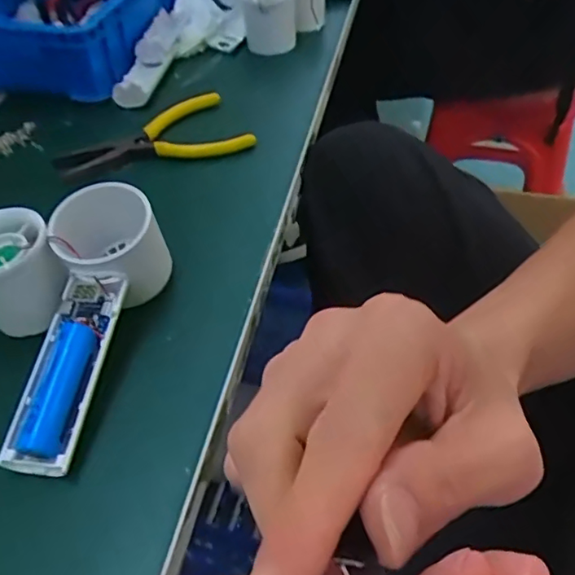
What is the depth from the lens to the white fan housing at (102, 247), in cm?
32.3
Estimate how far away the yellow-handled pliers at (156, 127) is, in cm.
46.5
